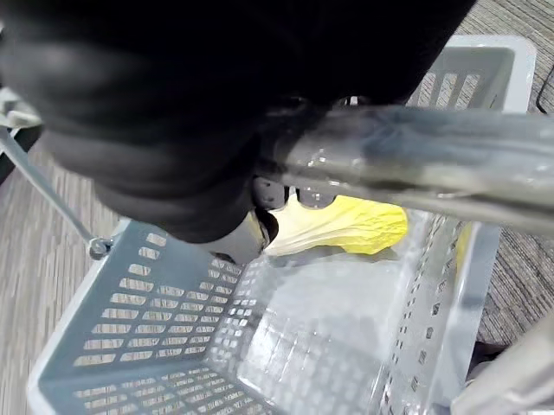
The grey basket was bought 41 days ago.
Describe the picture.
A dark gripper reaches into a grey plastic basket that has a yellow and white leafy vegetable inside, with a grey textured floor around it.

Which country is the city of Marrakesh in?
Morocco

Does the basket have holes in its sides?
Yes, it does.

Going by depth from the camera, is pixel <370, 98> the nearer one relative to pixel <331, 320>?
yes

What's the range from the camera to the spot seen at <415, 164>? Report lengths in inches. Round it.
2 inches

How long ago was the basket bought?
The basket was bought 41 days ago.

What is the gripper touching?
It seems to be touching a pale yellow, leafy vegetable in the basket.

